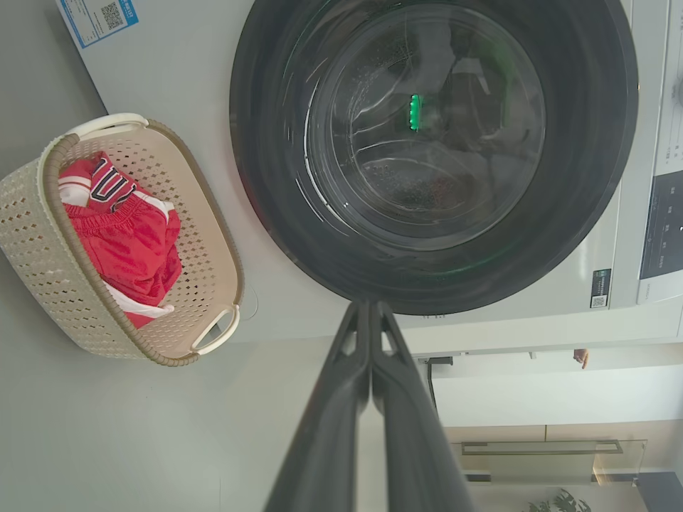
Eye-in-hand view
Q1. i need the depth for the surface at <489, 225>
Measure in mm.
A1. 469 millimeters

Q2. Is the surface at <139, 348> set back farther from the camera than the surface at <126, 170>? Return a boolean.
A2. False

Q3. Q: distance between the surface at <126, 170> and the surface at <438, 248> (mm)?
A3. 429 millimeters

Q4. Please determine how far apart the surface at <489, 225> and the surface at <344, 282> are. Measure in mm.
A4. 218 millimeters

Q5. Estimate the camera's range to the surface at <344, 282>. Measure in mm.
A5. 507 millimeters

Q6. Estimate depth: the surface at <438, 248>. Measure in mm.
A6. 496 millimeters

